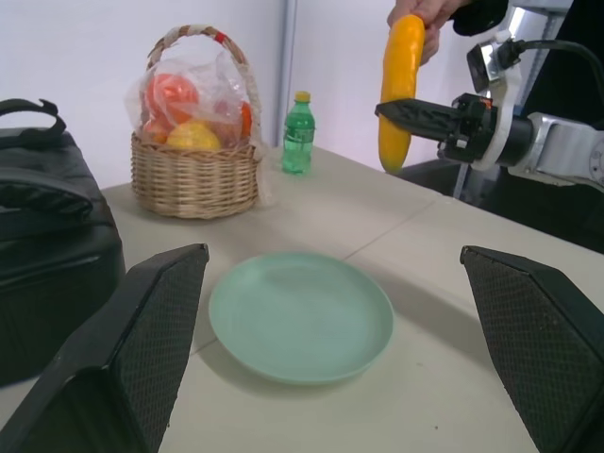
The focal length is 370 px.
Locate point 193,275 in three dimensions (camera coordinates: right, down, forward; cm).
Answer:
(-2.7, 1.2, 9.3)

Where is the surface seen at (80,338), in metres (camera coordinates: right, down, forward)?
(-0.036, 0.018, 0.060)

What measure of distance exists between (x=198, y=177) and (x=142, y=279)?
459 millimetres

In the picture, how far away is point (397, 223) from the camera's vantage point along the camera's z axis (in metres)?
0.62

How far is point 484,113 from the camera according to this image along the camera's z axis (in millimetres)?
327

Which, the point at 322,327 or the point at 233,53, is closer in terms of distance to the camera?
the point at 322,327

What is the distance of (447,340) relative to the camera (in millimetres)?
394

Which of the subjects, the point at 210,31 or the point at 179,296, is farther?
the point at 210,31

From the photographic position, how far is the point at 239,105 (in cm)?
52.1

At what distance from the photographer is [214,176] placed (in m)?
0.52

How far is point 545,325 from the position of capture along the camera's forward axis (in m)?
0.07

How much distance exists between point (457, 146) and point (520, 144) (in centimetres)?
5.6

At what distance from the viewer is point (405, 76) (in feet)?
1.14

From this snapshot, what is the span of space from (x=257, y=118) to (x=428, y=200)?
0.37m

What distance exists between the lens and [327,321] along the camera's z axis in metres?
0.40

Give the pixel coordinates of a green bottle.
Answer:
(299, 135)

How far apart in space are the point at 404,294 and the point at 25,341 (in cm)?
37.9
